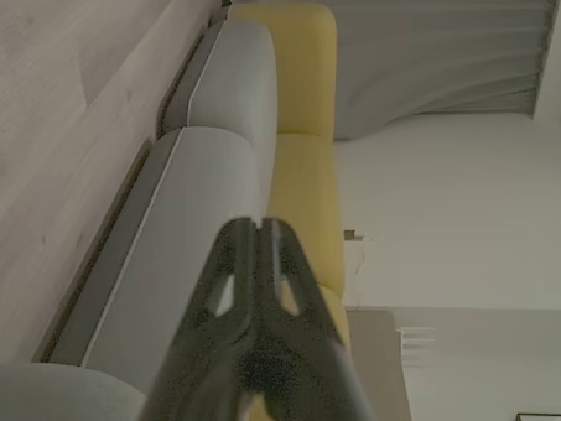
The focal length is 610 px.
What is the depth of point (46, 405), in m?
0.661
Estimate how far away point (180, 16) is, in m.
2.365
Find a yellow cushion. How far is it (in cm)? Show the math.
Position in the image: (301, 22)
Edge pixels: (282, 4), (282, 131)
Span in pixels = 131 - 4 = 127 px
Real span ≈ 64.3 cm
Depth = focal length × real span / span in pixels = 610 × 64.3 / 127 = 308.8 cm
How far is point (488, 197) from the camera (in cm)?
321.7
